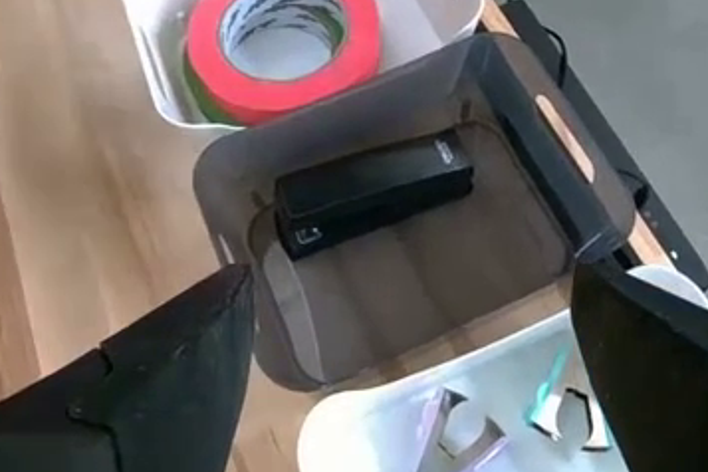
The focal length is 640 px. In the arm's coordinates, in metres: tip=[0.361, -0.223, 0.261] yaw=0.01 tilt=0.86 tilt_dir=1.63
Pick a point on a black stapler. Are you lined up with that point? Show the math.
Black stapler: at (371, 197)
Going straight down, the gripper lands at: (412, 448)
Offset right in the picture ≈ -0.018 m
Offset up in the picture ≈ 0.127 m
Picture right, in the arm's axes = (cos(yaw), sin(yaw)) = (cos(0.01), sin(0.01)) = (1.000, 0.010)
Picture up, in the arm's axes = (-sin(yaw), cos(yaw)) = (-0.010, 1.000)
Move = offset right × picture right + offset up × picture up = -0.018 × (1.000, 0.010) + 0.127 × (-0.010, 1.000) = (-0.019, 0.127) m
New position = tip + move = (0.361, -0.223) + (-0.019, 0.127) = (0.342, -0.096) m
Distance to move = √((-0.019)² + 0.127²) = 0.128 m
Lined up (within 0.02 m)? 0.128 ≥ 0.02, so no
